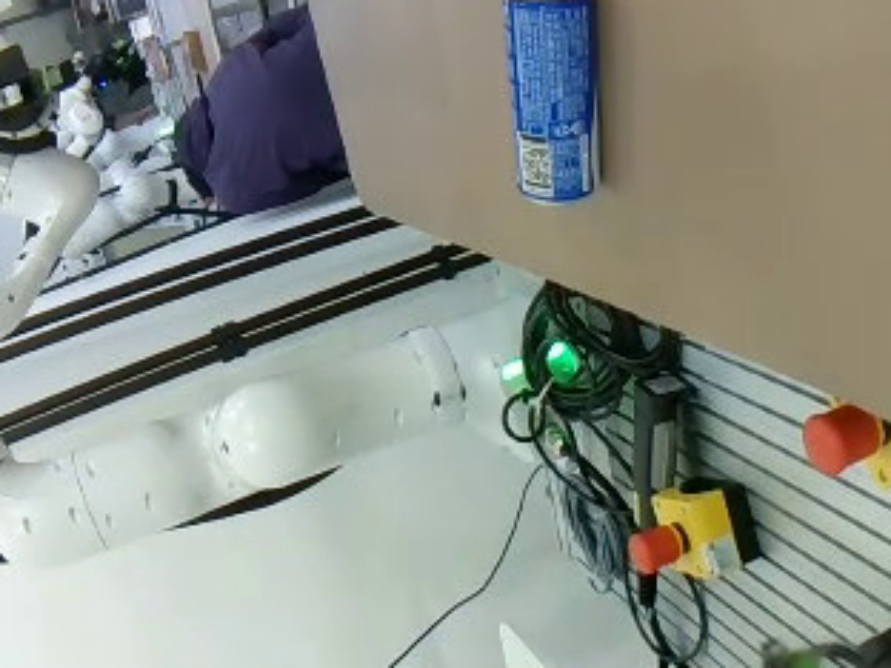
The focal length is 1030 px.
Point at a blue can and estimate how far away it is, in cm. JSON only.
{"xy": [552, 4], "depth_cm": 54.6}
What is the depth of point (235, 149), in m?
2.17
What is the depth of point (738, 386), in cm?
84.0
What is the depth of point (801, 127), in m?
0.45
